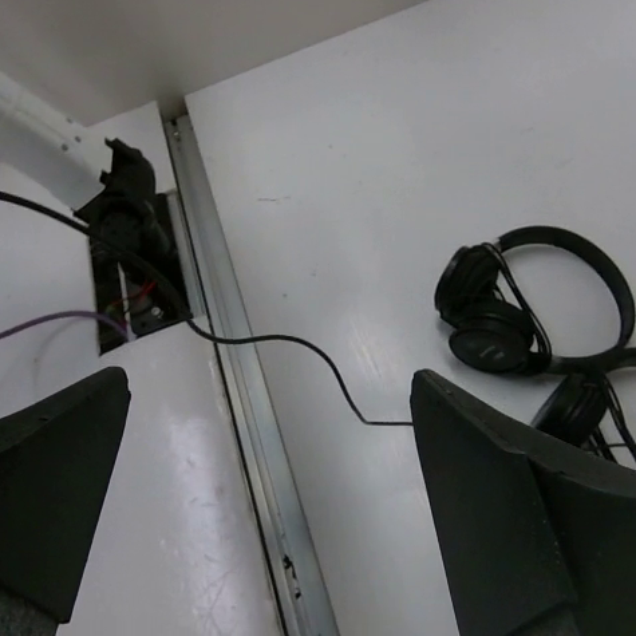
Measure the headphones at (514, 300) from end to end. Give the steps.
Physical size ≈ 17.2 cm
Edge pixels: (435, 300), (632, 300)
Size in the image = 632 - 435 = 197 px
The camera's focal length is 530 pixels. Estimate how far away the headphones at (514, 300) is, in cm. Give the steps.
Distance = focal length · physical size / size in the image = 530 · 17.2 / 197 = 46.3 cm
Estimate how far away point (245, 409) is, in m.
0.515
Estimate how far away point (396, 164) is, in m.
0.622
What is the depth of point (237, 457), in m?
0.485
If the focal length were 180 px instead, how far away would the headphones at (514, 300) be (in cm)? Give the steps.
Distance = focal length · physical size / size in the image = 180 · 17.2 / 197 = 15.7 cm
